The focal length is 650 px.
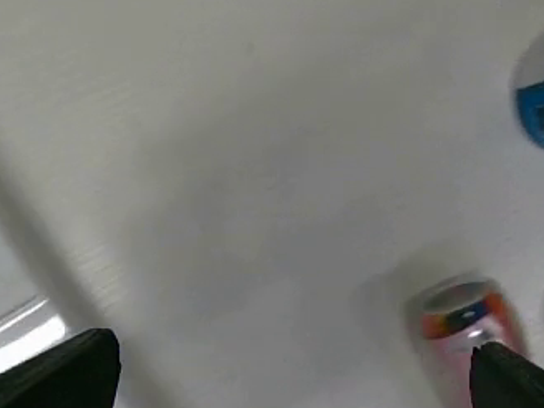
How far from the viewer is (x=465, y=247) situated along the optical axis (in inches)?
12.92

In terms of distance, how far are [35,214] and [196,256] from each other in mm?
74

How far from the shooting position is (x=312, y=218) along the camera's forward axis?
0.32 m

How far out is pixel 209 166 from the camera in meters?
0.31

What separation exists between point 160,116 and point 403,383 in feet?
0.58

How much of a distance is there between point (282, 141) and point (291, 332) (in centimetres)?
9.2

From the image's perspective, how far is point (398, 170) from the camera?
324 millimetres

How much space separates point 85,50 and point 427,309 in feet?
0.64

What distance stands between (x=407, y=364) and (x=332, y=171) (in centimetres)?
10.5

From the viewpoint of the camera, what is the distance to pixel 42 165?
0.990 ft

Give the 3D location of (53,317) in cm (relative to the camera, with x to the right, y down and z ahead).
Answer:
(-9.9, 5.2, 29.9)

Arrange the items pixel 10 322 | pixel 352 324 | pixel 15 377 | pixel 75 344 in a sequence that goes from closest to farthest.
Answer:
pixel 15 377 < pixel 75 344 < pixel 10 322 < pixel 352 324

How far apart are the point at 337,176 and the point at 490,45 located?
0.10 metres

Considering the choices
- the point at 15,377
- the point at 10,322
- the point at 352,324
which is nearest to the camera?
the point at 15,377

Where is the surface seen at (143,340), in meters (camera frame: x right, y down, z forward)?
(-0.060, 0.065, 0.307)

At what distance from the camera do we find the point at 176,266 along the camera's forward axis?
1.013ft

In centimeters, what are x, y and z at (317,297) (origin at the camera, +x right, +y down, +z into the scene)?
(2.3, 4.6, 31.8)

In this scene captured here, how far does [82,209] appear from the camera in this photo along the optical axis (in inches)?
11.96

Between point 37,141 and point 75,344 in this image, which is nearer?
point 75,344

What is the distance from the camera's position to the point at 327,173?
319mm

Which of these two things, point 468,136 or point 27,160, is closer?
point 27,160

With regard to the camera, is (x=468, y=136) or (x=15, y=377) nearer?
(x=15, y=377)

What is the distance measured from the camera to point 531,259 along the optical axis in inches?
13.12
